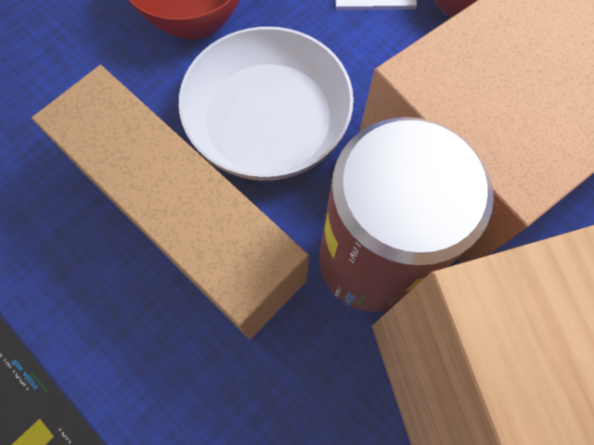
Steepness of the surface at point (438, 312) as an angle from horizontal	90°
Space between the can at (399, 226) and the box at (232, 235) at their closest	1.0 centimeters
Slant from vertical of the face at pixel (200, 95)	37°
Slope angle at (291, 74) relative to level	0°
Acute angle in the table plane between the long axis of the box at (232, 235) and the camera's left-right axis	44°
